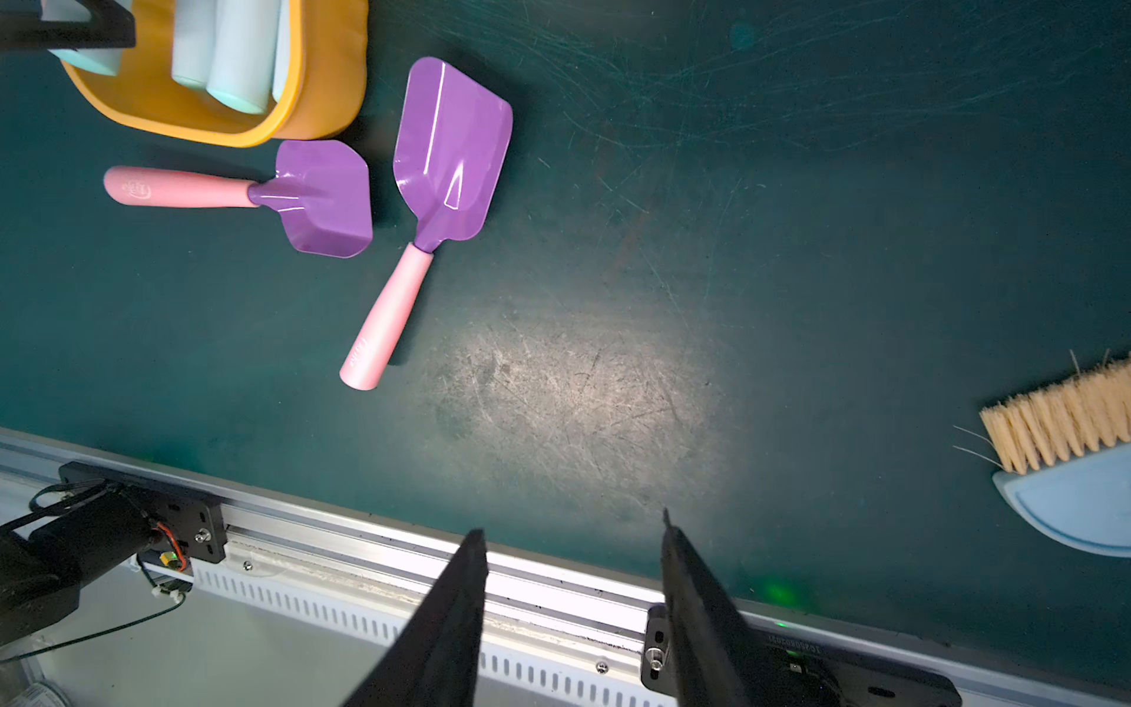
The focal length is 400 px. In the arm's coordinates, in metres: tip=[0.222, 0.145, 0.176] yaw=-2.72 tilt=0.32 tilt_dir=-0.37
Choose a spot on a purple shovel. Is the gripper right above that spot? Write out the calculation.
Purple shovel: at (453, 138)
Spot straight below the gripper: (627, 353)
Error right in the image ≈ -0.107 m
Error up in the image ≈ 0.120 m
Image right, in the arm's axes = (cos(yaw), sin(yaw)) = (cos(-2.72), sin(-2.72)) = (-0.912, -0.409)
Image up, in the arm's axes = (-sin(yaw), cos(yaw)) = (0.409, -0.912)
Move = error right × image right + error up × image up = -0.107 × (-0.912, -0.409) + 0.120 × (0.409, -0.912) = (0.147, -0.066) m
Target = tip + move = (0.222, 0.145) + (0.147, -0.066) = (0.369, 0.079) m
Distance to move = √(0.147² + (-0.066)²) = 0.161 m
Lined up (within 0.02 m)? 0.161 ≥ 0.02, so no
